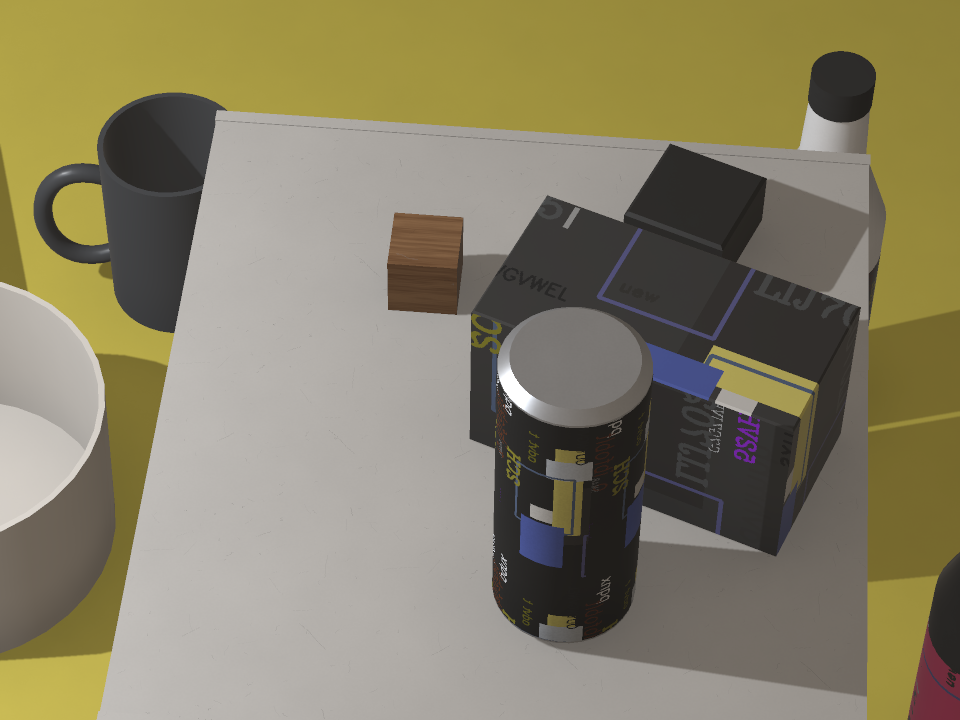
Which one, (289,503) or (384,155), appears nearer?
(289,503)

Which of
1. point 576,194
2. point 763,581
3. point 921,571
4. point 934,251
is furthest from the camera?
point 934,251

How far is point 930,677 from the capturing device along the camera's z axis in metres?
1.364

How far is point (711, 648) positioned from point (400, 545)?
0.124m

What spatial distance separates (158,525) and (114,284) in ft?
1.582

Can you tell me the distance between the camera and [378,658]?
111.8 cm

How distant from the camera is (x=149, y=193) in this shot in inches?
60.47

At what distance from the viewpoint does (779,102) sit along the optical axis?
5.676 feet

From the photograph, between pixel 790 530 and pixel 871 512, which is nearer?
pixel 790 530

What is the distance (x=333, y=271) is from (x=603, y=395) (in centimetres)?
24.2

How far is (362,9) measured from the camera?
177.6 cm

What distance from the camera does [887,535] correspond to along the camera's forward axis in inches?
60.36

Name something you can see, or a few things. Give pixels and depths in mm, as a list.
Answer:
- mug (138, 218): 1551 mm
- block (700, 203): 1229 mm

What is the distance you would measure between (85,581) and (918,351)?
17.85 inches

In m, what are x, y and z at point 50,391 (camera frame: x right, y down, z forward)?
(-0.217, 0.016, 1.549)

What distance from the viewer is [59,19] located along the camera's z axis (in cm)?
176.8

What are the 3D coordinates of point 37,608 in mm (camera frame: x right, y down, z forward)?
(-213, 119, 1472)

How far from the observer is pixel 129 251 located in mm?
1576
